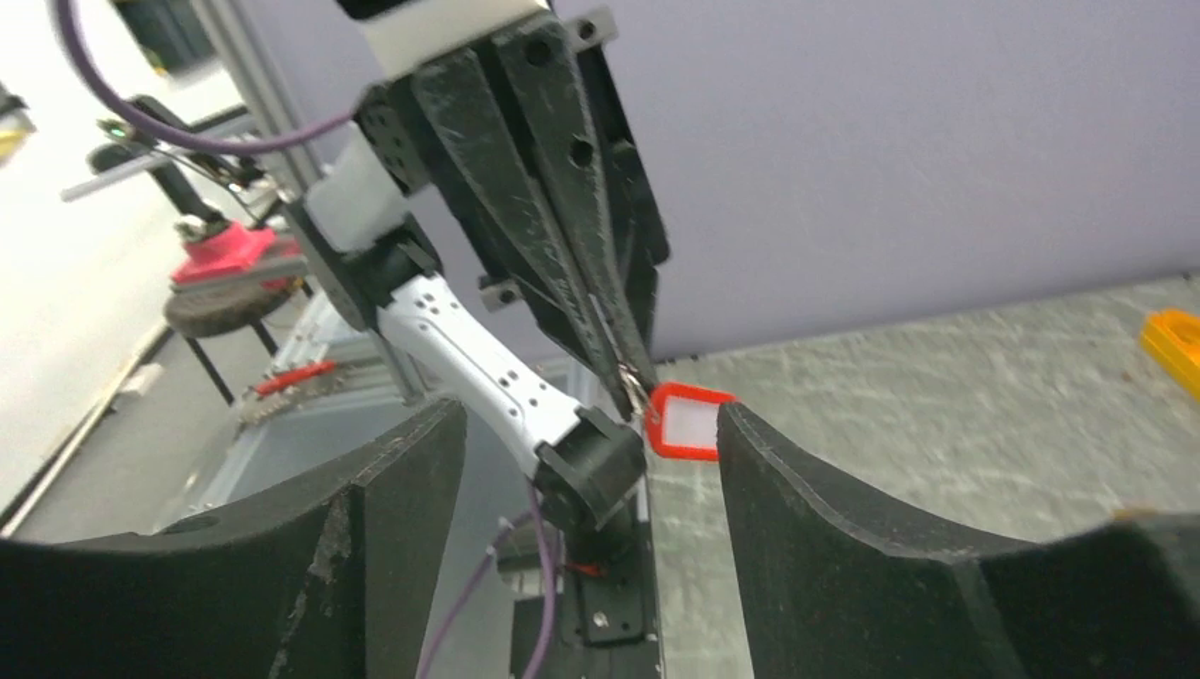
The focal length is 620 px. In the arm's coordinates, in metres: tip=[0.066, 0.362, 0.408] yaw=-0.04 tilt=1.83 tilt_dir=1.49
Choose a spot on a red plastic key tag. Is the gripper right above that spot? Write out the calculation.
Red plastic key tag: pixel (685, 403)
Going straight down, the gripper lands: below the picture
Offset right in the picture: about 0.023 m
Offset up in the picture: about 0.021 m
Picture right, in the arm's axes = (cos(yaw), sin(yaw)) = (cos(-0.04), sin(-0.04)) = (0.999, -0.040)
Picture up, in the arm's axes = (-sin(yaw), cos(yaw)) = (0.040, 0.999)
Move = offset right * picture right + offset up * picture up = 0.023 * (0.999, -0.040) + 0.021 * (0.040, 0.999) = (0.024, 0.020) m
New position = tip + move = (0.066, 0.362) + (0.024, 0.020) = (0.090, 0.382) m
Length of the move = sqrt(0.024^2 + 0.020^2) = 0.031 m
Lined up (within 0.02 m)? 0.031 >= 0.02, so no
